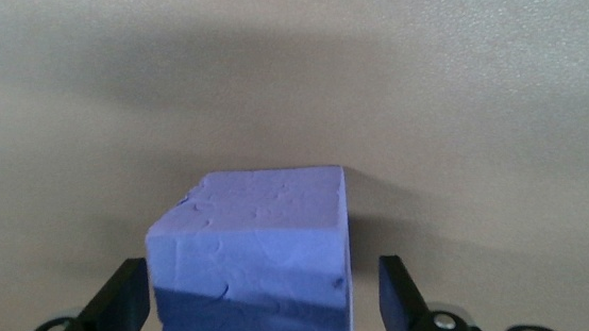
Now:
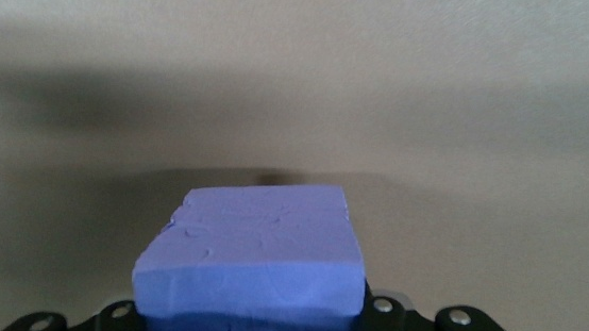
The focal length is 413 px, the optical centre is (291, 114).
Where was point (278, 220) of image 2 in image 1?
moved
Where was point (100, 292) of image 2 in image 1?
out of view
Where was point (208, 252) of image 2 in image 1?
moved
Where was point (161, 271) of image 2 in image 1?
moved
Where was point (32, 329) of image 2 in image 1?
on the gripper
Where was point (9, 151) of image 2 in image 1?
out of view
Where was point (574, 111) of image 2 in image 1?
[41, 298]
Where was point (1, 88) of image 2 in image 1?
out of view
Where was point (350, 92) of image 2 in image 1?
out of view
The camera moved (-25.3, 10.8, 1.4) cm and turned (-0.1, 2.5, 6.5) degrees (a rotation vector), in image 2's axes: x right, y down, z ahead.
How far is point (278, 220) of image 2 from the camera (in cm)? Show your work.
Match in image 1: it moved, so can't triangulate
Depth by eye ≈ 13.3 cm
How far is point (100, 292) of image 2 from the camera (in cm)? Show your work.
Match in image 1: out of view, so can't triangulate
Depth by eye ≈ 21.9 cm
